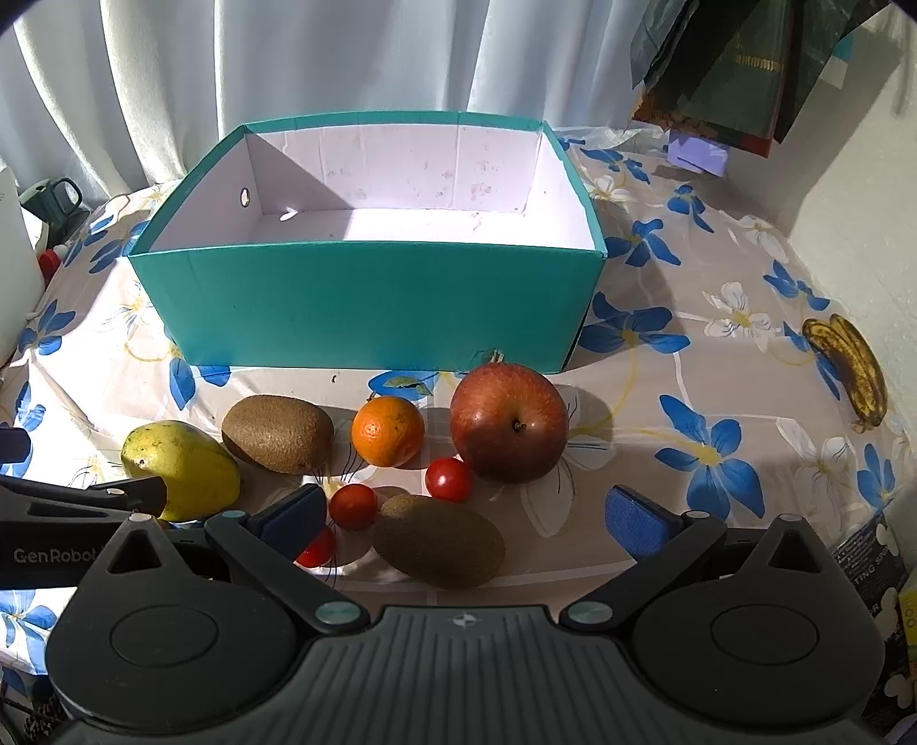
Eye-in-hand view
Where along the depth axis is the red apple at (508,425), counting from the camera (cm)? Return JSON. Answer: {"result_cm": 21.9}
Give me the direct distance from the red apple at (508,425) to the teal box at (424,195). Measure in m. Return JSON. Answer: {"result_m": 0.280}
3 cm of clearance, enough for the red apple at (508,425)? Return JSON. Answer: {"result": false}
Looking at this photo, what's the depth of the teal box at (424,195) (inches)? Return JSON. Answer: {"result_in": 15.5}
